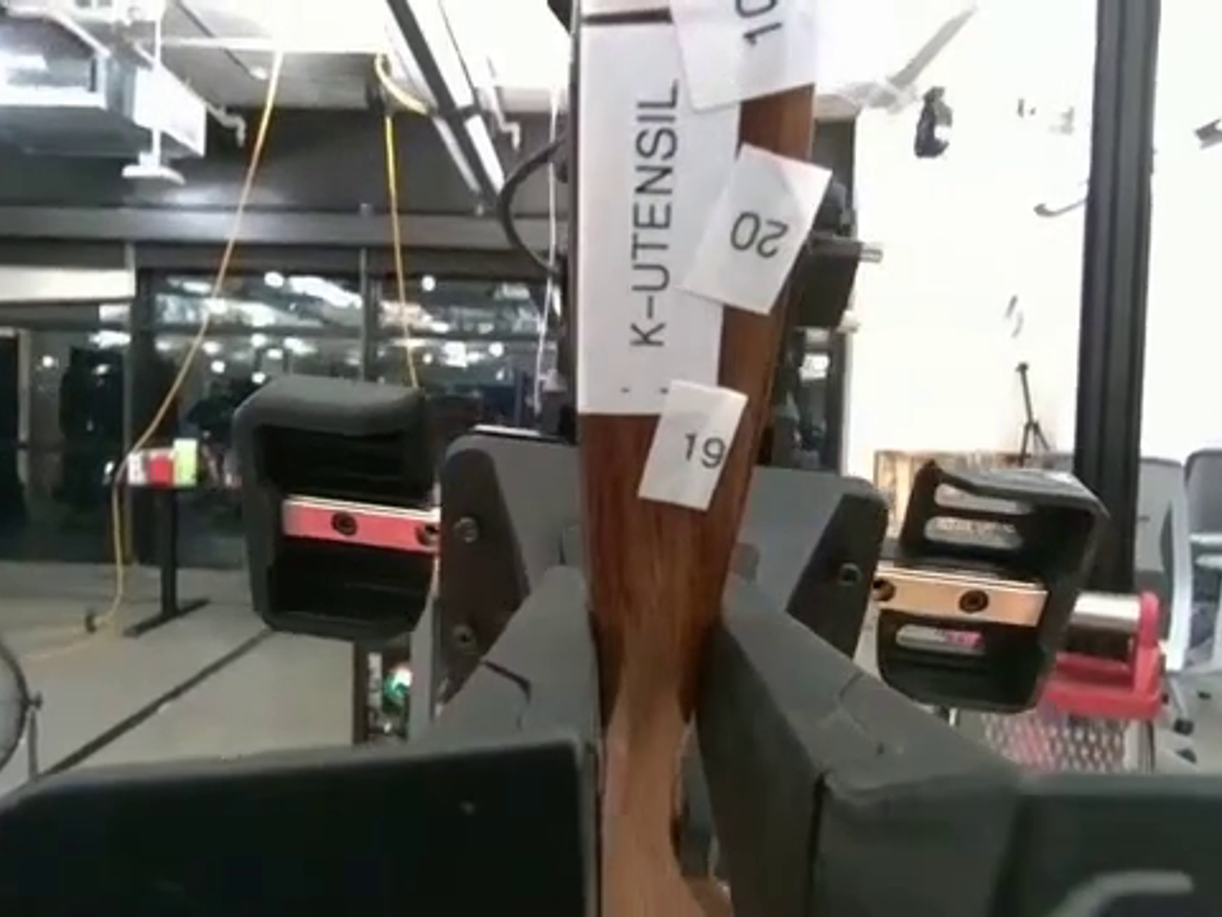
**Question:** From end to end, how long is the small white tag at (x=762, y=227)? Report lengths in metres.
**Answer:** approximately 0.013 metres

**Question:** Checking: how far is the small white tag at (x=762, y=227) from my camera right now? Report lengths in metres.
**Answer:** approximately 0.071 metres

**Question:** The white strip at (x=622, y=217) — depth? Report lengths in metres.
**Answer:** approximately 0.071 metres

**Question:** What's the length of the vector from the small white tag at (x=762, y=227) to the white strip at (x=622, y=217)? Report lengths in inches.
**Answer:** approximately 0.5 inches

